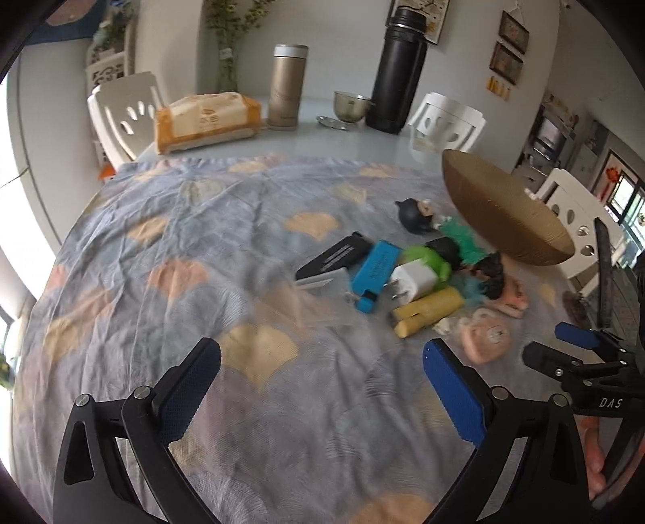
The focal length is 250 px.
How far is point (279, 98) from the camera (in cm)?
41.4
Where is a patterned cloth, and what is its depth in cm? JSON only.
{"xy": [323, 424], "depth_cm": 12.6}
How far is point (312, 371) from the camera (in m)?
0.150
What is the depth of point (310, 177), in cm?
31.8
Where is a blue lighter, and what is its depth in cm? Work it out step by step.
Pixel: (373, 275)
Opposite edges: (360, 269), (386, 282)
Size in the image = √((386 - 360)² + (282 - 269)²) = 29 px
Physical size ≈ 2.4 cm
Distance = focal length · physical size / size in the image = 250 · 2.4 / 29 = 20.7 cm
